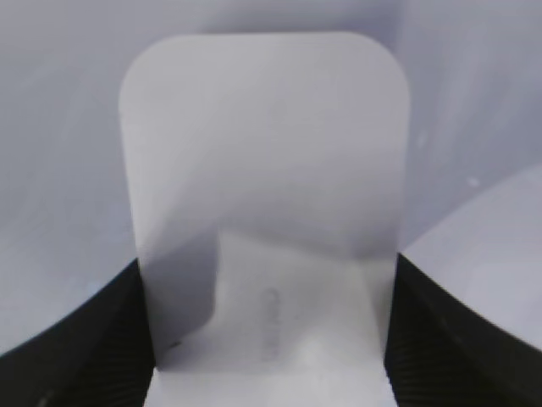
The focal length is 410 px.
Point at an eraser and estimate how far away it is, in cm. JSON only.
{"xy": [262, 187], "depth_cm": 9.3}
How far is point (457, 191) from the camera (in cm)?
13.5
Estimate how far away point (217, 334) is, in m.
0.10
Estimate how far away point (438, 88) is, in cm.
12.2
